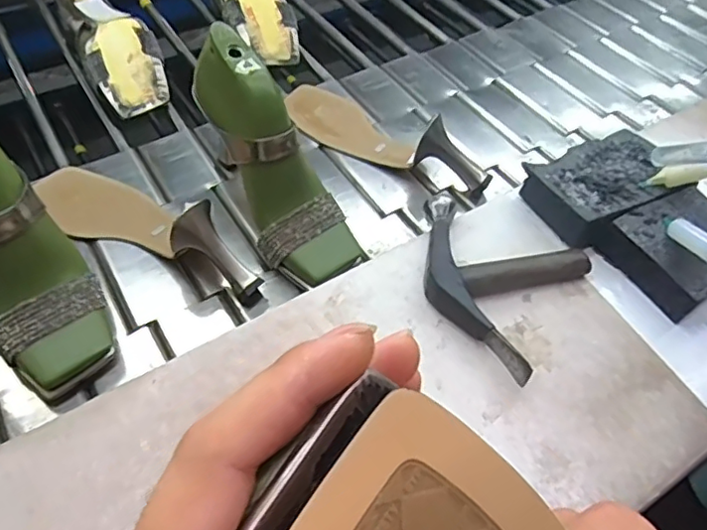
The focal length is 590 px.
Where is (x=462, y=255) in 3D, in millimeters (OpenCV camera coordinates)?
(90, -8, 487)

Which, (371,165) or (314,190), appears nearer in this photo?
(314,190)

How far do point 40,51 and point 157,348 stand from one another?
2.530ft

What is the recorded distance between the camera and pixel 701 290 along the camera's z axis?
43.5cm

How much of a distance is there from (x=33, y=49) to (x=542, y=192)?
914mm

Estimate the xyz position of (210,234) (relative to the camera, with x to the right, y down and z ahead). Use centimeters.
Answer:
(-12.0, -2.5, 49.4)

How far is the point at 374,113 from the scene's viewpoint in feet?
2.269

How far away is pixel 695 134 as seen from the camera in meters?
0.596

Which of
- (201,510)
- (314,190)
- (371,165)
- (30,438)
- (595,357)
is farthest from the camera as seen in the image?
(371,165)

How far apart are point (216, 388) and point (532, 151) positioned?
44.1cm

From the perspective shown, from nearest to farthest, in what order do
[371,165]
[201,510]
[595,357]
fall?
1. [201,510]
2. [595,357]
3. [371,165]

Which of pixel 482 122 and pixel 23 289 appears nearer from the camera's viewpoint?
pixel 23 289

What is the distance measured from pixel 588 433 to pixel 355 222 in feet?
0.933

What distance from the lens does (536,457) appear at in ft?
1.251

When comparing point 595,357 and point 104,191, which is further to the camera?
point 104,191

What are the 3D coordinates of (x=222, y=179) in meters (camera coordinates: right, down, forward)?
(-0.135, -0.089, 0.610)

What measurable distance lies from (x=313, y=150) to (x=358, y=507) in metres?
0.542

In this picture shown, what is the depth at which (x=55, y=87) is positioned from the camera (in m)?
1.006

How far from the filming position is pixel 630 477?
376 millimetres

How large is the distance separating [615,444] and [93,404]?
34.5cm

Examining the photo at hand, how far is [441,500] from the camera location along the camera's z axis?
143 mm

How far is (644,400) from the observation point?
409 millimetres

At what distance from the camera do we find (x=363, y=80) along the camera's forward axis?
0.722 m
